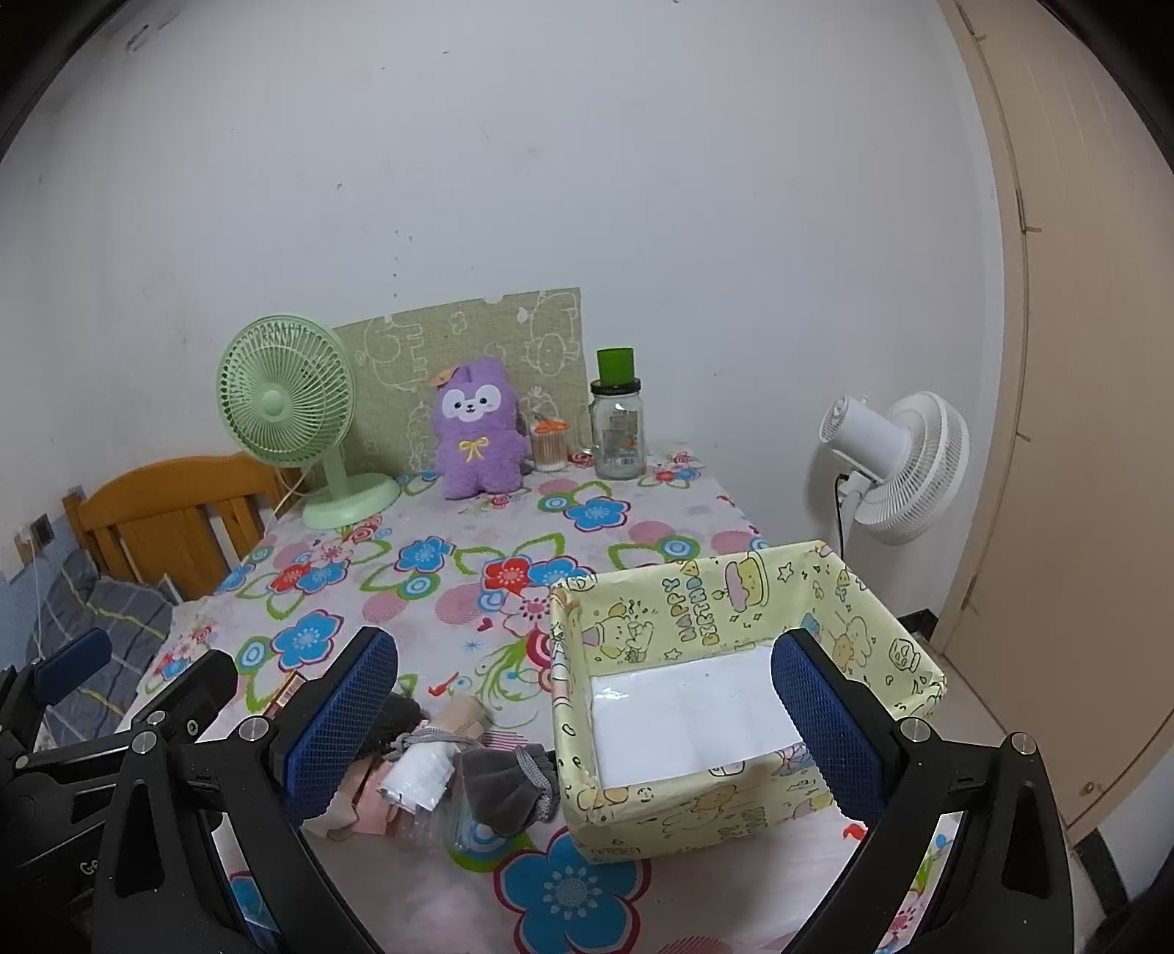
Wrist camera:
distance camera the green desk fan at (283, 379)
The green desk fan at (283, 379) is at a depth of 46.7 cm.

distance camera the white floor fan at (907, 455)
The white floor fan at (907, 455) is at a depth of 62.1 cm.

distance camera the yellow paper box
The yellow paper box is at a depth of 29.4 cm.

